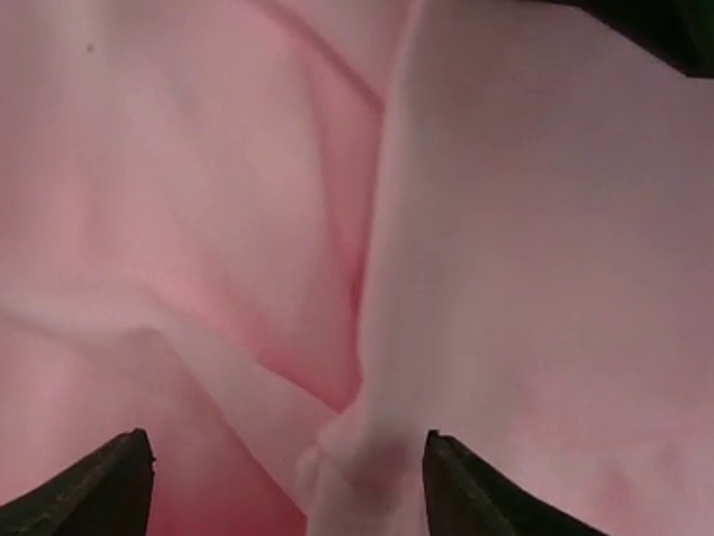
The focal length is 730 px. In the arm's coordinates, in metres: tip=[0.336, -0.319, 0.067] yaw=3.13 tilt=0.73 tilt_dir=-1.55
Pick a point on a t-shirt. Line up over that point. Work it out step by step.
T-shirt: at (90, 189)
Spot straight below the gripper: (294, 413)
Offset right in the picture ≈ -0.053 m
Offset up in the picture ≈ 0.056 m
Picture right, in the arm's axes = (cos(yaw), sin(yaw)) = (cos(3.13), sin(3.13)) = (-1.000, 0.012)
Picture up, in the arm's axes = (-sin(yaw), cos(yaw)) = (-0.012, -1.000)
Move = offset right × picture right + offset up × picture up = -0.053 × (-1.000, 0.012) + 0.056 × (-0.012, -1.000) = (0.052, -0.057) m
New position = tip + move = (0.336, -0.319) + (0.052, -0.057) = (0.388, -0.376) m
Length of the move = √(0.052² + (-0.057)²) = 0.077 m
Already lined up (within 0.02 m)? 0.077 ≥ 0.02, so no
